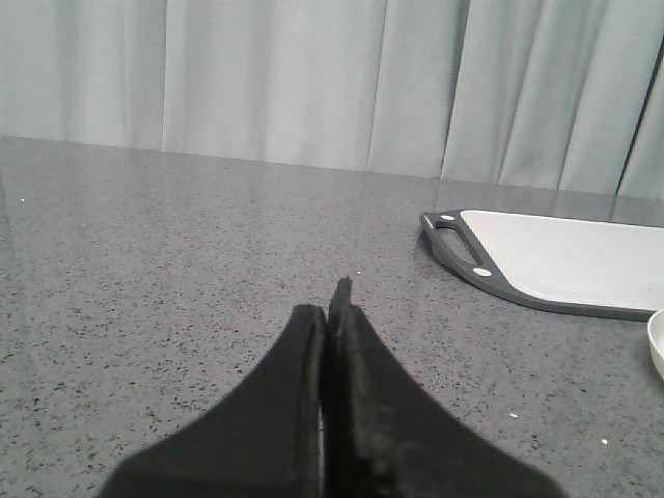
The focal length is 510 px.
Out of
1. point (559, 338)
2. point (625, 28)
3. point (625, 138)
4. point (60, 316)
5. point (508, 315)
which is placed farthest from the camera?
point (625, 138)

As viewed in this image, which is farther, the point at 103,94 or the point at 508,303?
the point at 103,94

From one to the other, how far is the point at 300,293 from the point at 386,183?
39.0 cm

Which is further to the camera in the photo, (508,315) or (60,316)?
(508,315)

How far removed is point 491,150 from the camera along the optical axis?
78.4 cm

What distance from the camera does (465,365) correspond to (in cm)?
30.8

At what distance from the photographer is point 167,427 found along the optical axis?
0.778ft

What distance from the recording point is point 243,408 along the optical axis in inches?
2.91

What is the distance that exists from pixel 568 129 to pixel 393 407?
0.815 meters

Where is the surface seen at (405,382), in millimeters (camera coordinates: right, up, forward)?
(12, -26, 86)

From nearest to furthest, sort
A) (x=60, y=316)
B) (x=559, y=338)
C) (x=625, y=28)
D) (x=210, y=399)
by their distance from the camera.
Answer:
(x=210, y=399) → (x=60, y=316) → (x=559, y=338) → (x=625, y=28)

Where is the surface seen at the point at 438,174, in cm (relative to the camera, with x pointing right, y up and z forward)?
(16.5, 8.0, 79.7)

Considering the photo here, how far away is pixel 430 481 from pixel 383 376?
31 mm

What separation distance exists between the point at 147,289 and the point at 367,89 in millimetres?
493

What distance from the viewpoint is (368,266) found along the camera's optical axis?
43.8 cm

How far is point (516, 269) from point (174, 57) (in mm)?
553

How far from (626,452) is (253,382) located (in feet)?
0.800

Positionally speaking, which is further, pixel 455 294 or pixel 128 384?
pixel 455 294

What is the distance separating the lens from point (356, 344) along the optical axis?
9.9 cm

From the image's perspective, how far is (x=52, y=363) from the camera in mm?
274

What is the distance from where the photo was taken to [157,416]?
244 millimetres

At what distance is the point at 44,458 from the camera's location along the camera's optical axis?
215mm

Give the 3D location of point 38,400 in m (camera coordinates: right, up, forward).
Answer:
(-0.141, -0.084, 0.246)
